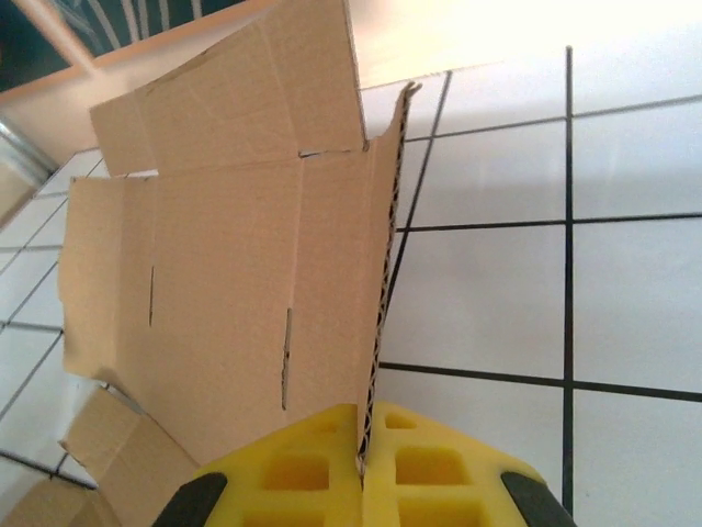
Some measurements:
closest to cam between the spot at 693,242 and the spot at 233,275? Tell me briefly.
Closer: the spot at 233,275
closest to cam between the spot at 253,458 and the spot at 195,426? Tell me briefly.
Closer: the spot at 253,458
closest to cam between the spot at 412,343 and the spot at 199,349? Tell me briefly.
Closer: the spot at 199,349
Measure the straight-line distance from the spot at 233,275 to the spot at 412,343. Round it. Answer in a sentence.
That's roughly 0.11 m.
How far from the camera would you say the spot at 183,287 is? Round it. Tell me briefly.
Estimated at 0.21 m.
